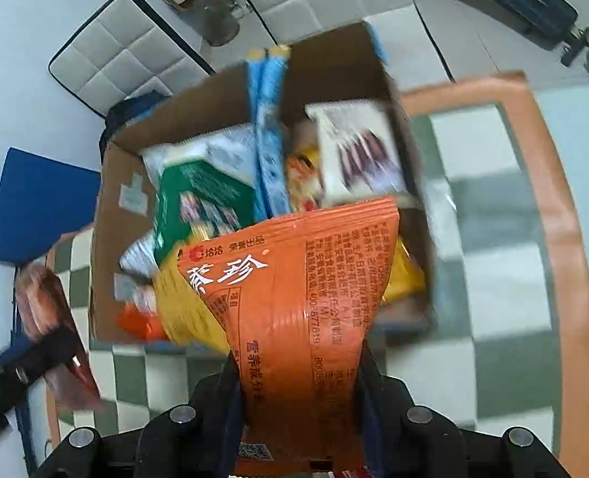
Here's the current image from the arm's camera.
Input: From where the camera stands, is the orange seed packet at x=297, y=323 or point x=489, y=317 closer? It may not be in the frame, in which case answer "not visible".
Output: the orange seed packet at x=297, y=323
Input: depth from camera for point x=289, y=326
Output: 9.3 centimetres
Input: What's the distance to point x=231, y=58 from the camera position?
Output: 160.8 centimetres
